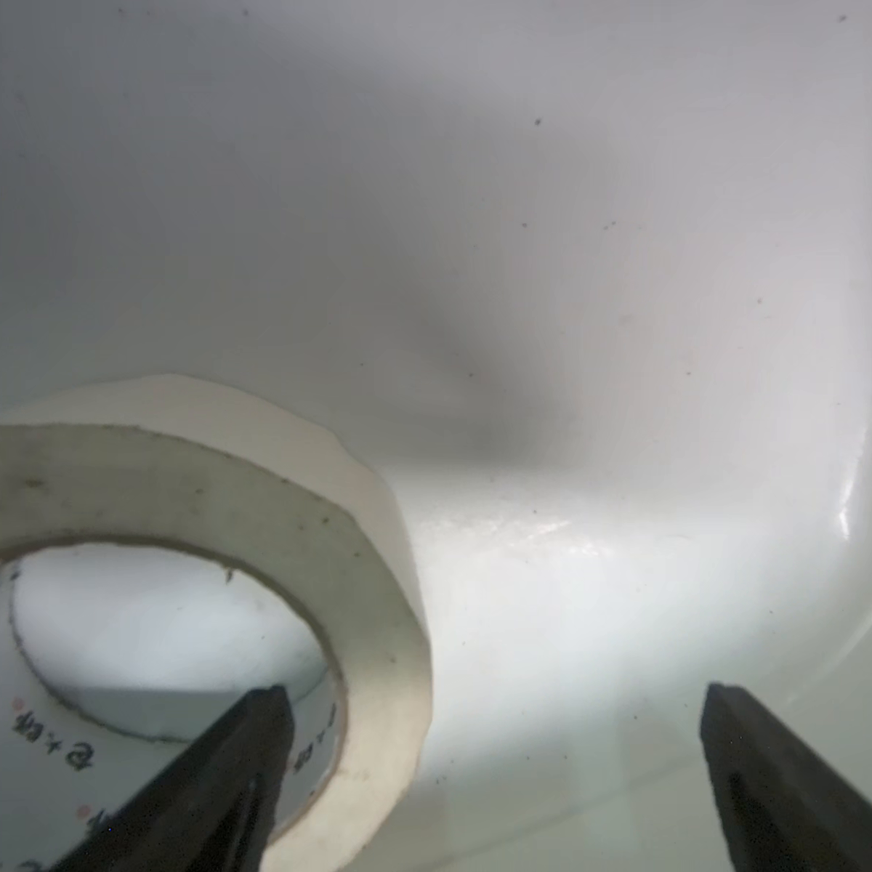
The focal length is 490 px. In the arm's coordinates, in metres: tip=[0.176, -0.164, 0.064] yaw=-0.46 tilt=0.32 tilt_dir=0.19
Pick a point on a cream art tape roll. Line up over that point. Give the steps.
Cream art tape roll: at (148, 516)
Where the gripper would land: (445, 572)
Offset right in the picture ≈ -0.058 m
Offset up in the picture ≈ 0.038 m
Picture right, in the arm's axes = (cos(yaw), sin(yaw)) = (cos(-0.46), sin(-0.46)) = (0.896, -0.444)
Picture up, in the arm's axes = (-sin(yaw), cos(yaw)) = (0.444, 0.896)
Move = offset right * picture right + offset up * picture up = -0.058 * (0.896, -0.444) + 0.038 * (0.444, 0.896) = (-0.035, 0.060) m
Target = tip + move = (0.176, -0.164) + (-0.035, 0.060) = (0.141, -0.104) m
Length of the move = sqrt((-0.035)^2 + 0.060^2) = 0.069 m
Lined up before moving (within 0.02 m)? 0.069 >= 0.02, so no
